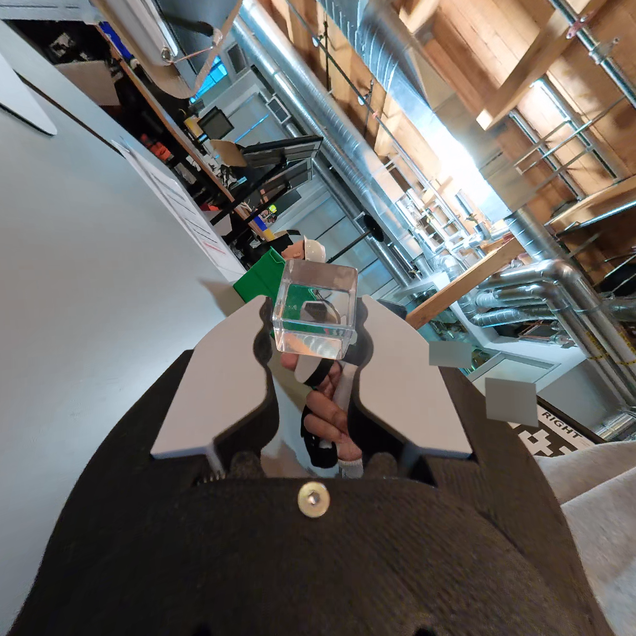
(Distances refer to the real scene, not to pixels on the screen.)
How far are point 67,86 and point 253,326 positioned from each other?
0.609 m

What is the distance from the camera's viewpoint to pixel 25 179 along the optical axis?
193mm

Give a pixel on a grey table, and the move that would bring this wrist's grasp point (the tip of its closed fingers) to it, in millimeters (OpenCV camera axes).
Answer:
(86, 275), offset (-157, -19, 39)

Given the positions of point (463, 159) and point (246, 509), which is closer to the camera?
point (246, 509)

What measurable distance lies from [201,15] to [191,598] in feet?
1.436

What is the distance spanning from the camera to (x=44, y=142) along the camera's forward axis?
0.250 m

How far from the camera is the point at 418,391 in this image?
7.6 cm

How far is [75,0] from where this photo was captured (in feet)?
0.756

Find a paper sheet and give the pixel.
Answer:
(179, 206)

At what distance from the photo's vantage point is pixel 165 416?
0.070 metres

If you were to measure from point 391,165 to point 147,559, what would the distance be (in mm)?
5816

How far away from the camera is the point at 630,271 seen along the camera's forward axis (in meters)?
2.449

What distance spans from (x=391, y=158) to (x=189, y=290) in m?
5.584

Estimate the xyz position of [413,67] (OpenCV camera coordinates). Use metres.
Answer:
(0.829, -2.182, 2.324)

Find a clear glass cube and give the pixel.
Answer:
(315, 306)

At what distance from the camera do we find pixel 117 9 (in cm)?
21.4

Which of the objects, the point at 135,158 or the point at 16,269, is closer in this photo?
the point at 16,269

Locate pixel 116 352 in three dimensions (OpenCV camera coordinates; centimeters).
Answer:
(-12.3, 2.1, 16.2)

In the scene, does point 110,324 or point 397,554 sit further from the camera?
point 110,324

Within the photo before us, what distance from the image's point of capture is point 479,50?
8.382 feet

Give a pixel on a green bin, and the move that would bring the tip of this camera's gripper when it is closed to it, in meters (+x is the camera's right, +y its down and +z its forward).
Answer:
[261, 282], offset (-0.101, -0.055, 0.343)
